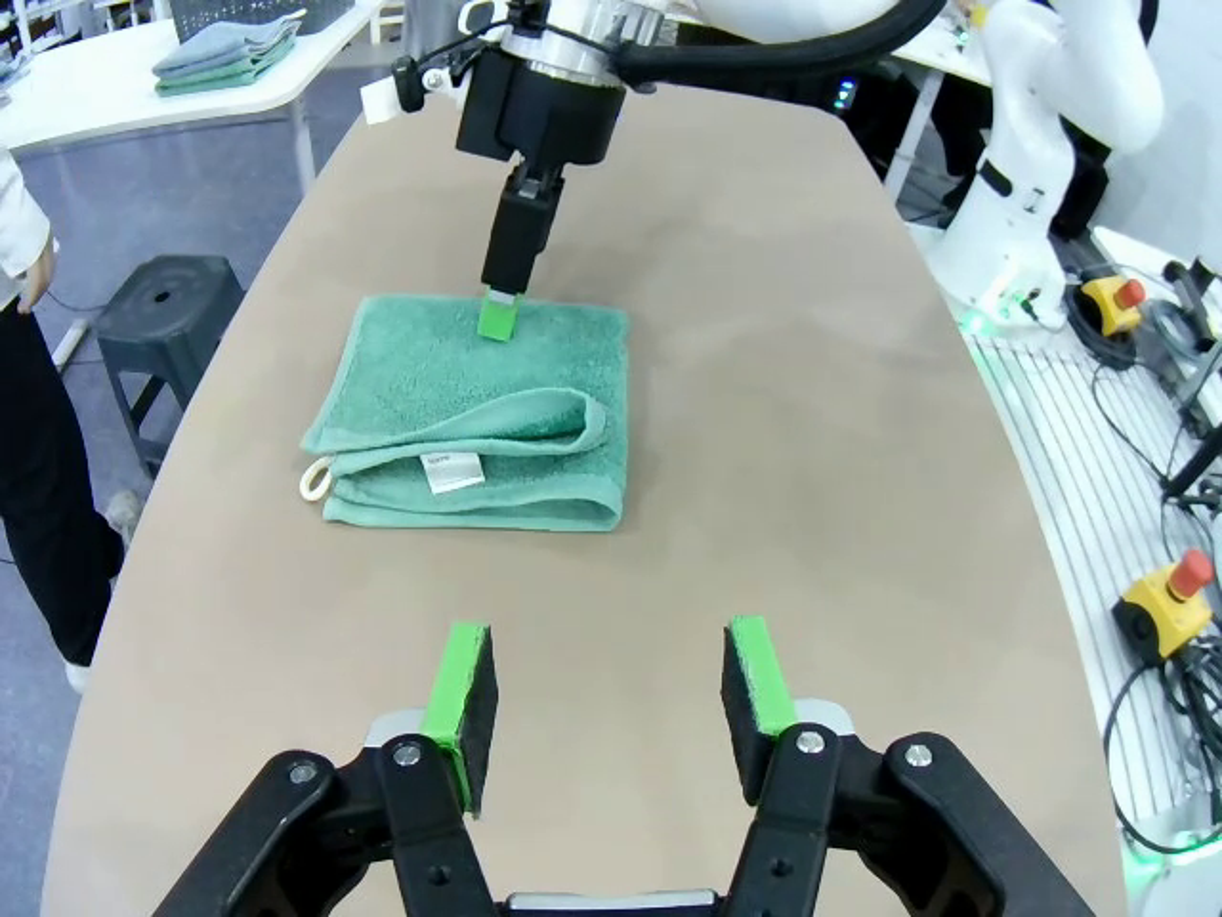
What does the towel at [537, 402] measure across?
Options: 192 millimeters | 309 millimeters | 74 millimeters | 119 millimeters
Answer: 192 millimeters
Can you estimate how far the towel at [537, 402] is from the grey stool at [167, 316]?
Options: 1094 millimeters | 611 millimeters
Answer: 1094 millimeters
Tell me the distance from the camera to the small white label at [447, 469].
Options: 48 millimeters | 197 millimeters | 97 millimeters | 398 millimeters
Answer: 398 millimeters
